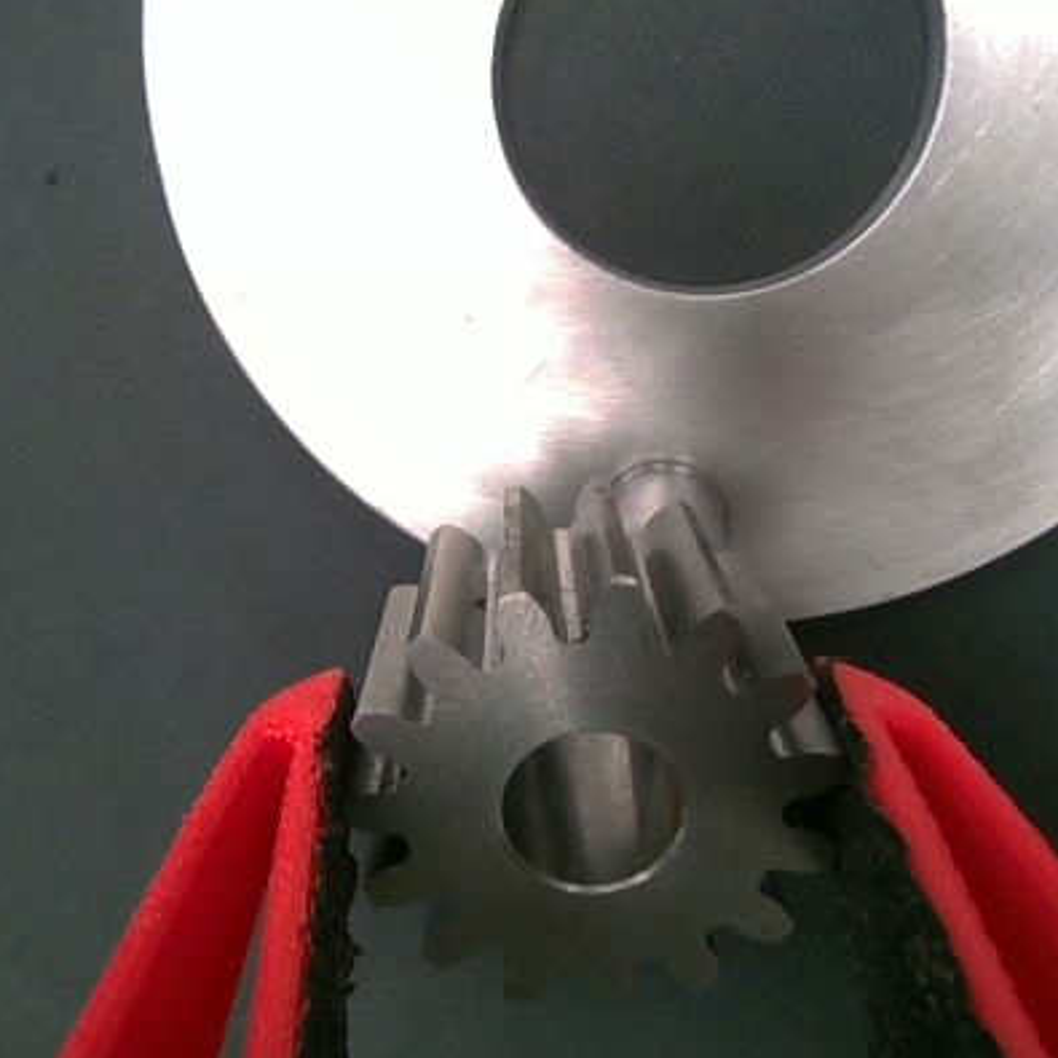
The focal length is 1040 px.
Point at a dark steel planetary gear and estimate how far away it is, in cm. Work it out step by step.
Pixel: (585, 804)
Opposite edges: (356, 780), (813, 704)
Size in pixels = √((813 − 356)² + (780 − 704)²) = 463 px
True size ≈ 3.8 cm
Depth = focal length × true size / size in pixels = 1040 × 3.8 / 463 = 8.5 cm
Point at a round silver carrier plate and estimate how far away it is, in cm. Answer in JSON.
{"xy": [400, 282], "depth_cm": 13.2}
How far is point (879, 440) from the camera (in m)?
0.130
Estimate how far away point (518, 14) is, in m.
0.126
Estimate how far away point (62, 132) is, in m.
0.138
